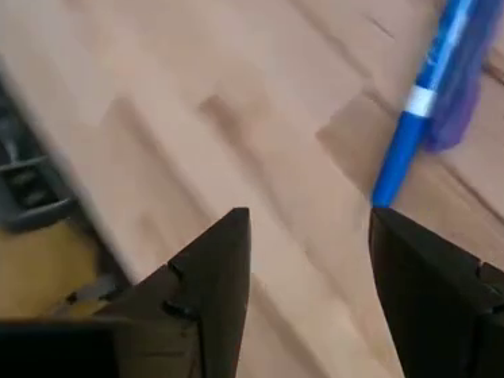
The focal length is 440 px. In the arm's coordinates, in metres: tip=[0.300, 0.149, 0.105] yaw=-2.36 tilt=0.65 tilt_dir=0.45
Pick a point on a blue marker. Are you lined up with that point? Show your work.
Blue marker: pixel (407, 139)
Spot straight below the gripper: (441, 158)
Gap right in the image ≈ -0.013 m
Gap up in the image ≈ 0.008 m
Image right, in the arm's axes = (cos(yaw), sin(yaw)) = (cos(-2.36), sin(-2.36)) = (-0.710, -0.704)
Image up, in the arm's axes = (-sin(yaw), cos(yaw)) = (0.704, -0.710)
Move = gap right × image right + gap up × image up = -0.013 × (-0.710, -0.704) + 0.008 × (0.704, -0.710) = (0.015, 0.003) m
New position = tip + move = (0.300, 0.149) + (0.015, 0.003) = (0.315, 0.152) m
Length of the move = √(0.015² + 0.003²) = 0.015 m
Lined up (within 0.02 m)? 0.015 < 0.02, so yes
